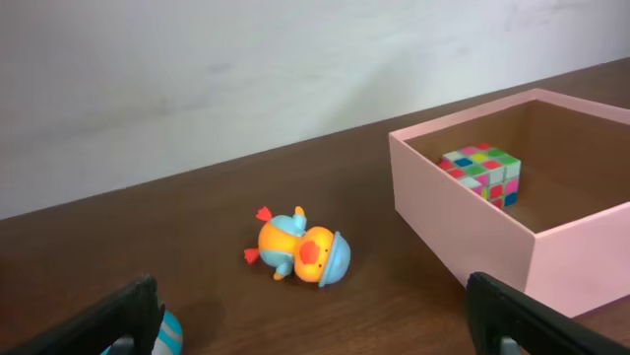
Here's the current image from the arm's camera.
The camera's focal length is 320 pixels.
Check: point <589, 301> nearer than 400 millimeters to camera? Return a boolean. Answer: true
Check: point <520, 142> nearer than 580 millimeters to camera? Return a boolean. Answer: true
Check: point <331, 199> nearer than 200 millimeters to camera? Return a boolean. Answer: false
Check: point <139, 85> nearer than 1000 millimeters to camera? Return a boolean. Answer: true
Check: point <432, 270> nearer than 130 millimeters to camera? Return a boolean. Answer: false
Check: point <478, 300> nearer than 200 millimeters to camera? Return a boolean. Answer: true
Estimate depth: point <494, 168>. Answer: approximately 323 millimeters
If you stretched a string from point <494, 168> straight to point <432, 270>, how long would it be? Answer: approximately 122 millimeters
